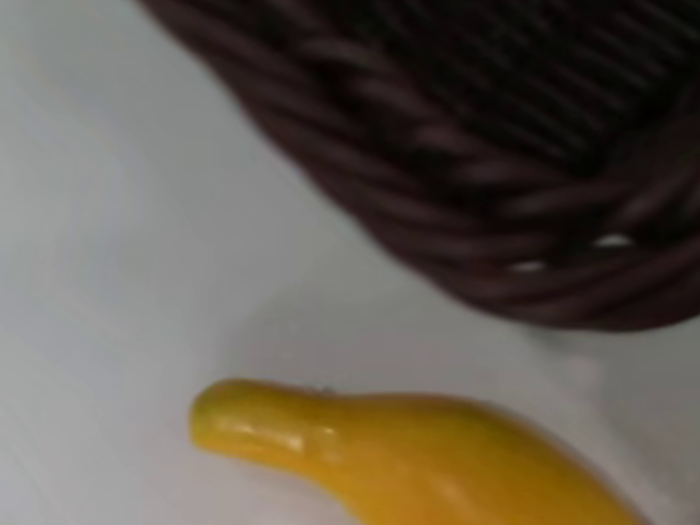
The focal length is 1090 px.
Q: Estimate the real-world distance between the spot at (89, 84) and the spot at (172, 133). No need to be exact.
A: 0.02 m.
Q: From where this photo was taken, how far away is the spot at (89, 84)? No need to be exact.
A: 0.25 m.
Q: How far off is the spot at (167, 129) from whoever took this picture? No need to be exact.
A: 0.25 m.
Q: The spot at (646, 377) is how far from the camera? No need to be exact.
A: 0.23 m.
Q: Estimate the distance between the camera and the spot at (129, 120). No need to be exact.
A: 0.25 m.
Q: Less than 0.5 m between the lens and the spot at (172, 133)?
A: Yes.
Q: If you measured straight from the spot at (167, 129) to the spot at (646, 377) with a ruler, what would you get? No need to be exact.
A: 0.12 m.
Q: Give me the direct distance from the spot at (129, 120) to the spot at (655, 386). No need to be exact.
A: 0.13 m.
